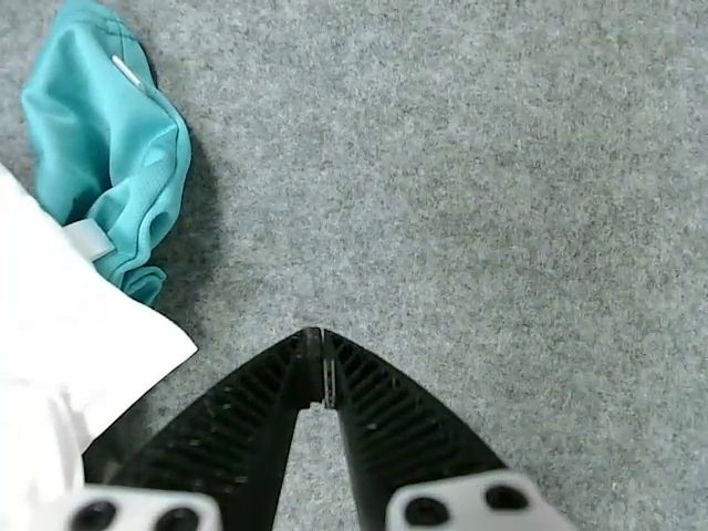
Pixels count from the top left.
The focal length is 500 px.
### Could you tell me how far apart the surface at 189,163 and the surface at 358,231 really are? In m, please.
0.078 meters.

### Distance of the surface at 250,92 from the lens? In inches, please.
8.9 inches.

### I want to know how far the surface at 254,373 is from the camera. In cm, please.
11.2 centimeters.

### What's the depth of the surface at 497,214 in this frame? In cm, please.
22.8 centimeters.

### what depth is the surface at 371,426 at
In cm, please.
9.4 centimeters.

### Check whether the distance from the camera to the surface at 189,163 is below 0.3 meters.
Yes.

